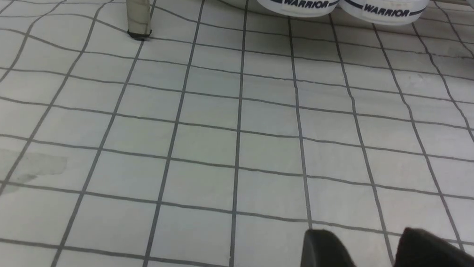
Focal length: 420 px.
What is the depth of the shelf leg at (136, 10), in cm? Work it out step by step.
Actual size ≈ 2.1 cm
Edges: (127, 11), (150, 10)
Size in the image = √((150 - 127)² + (11 - 10)²) = 23 px
Depth = focal length · actual size / size in the image = 420 · 2.1 / 23 = 38.3 cm
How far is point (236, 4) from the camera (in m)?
0.474
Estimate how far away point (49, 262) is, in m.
0.232
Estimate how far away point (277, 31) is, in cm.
43.9
